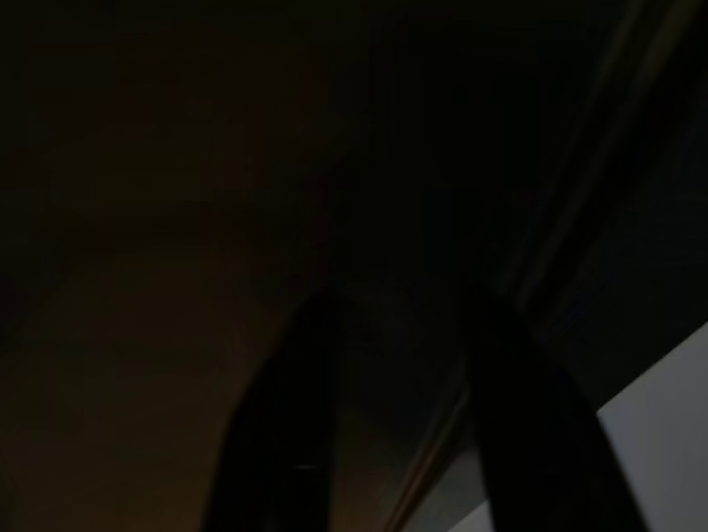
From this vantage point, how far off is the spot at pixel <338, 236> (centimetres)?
9.3 cm

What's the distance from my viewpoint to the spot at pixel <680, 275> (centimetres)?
9.5 cm

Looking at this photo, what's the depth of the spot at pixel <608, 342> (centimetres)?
11.2 cm

